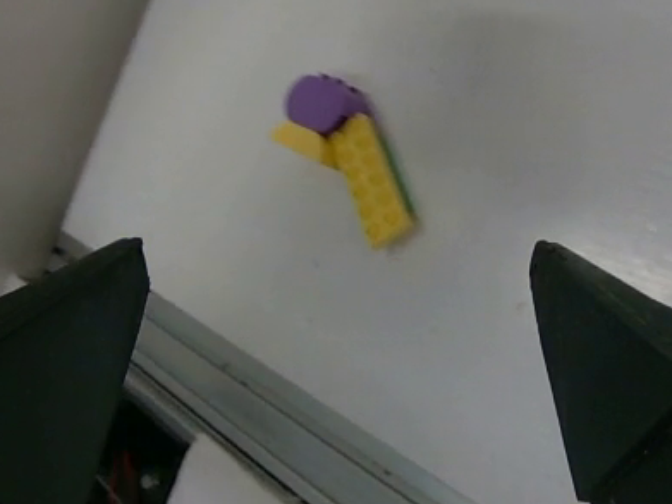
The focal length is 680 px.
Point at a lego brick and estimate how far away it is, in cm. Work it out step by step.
Pixel: (365, 165)
Opposite edges: (350, 189), (392, 172)
Apparent size = sqrt((392 - 350)**2 + (189 - 172)**2) = 45 px
True size ~ 3.2 cm
Distance from the camera = focal length * true size / apparent size = 680 * 3.2 / 45 = 48.4 cm
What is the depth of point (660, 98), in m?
0.367
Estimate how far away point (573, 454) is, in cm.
12.0
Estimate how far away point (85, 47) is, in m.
0.797
